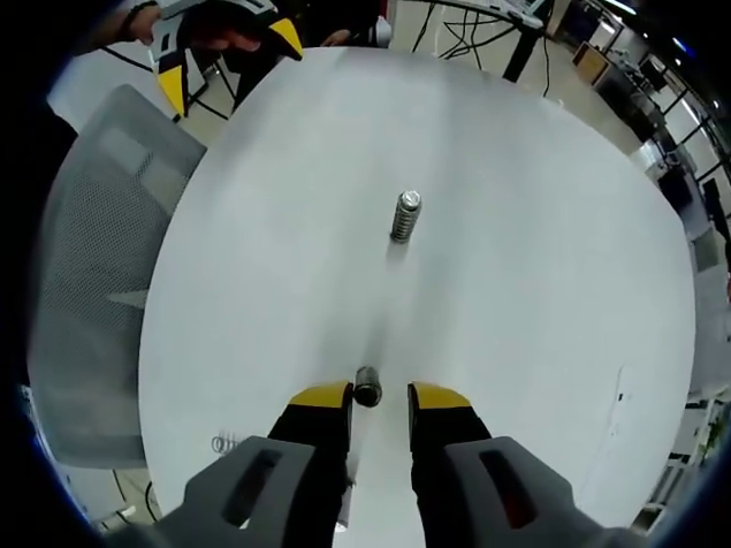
### Tell me the distance from the viewpoint to the point at column 205, row 286. No need to be exact. Tell me briefly.
19 cm.

### how far the point at column 518, row 141 from the point at column 335, row 360
No need to be exact. Tell me briefly.
That's roughly 32 cm.

### Compute the depth of the point at column 335, row 360 in camera coordinates. No need to be exact. Tell me briefly.
About 17 cm.

### Range to the point at column 518, row 141? No need to be exact. Tell me briefly.
Depth: 23 cm.

### Tell me the distance from the viewpoint to the point at column 479, row 388. No need to be exact. Tell me briefly.
Roughly 17 cm.

### depth from camera for the point at column 234, row 244
No need to be exact. Tell me briefly.
Looks like 20 cm.

### Distance, the point at column 234, row 244 to the point at column 205, row 286? No need to be exact. Tell me briefly.
They're about 5 cm apart.

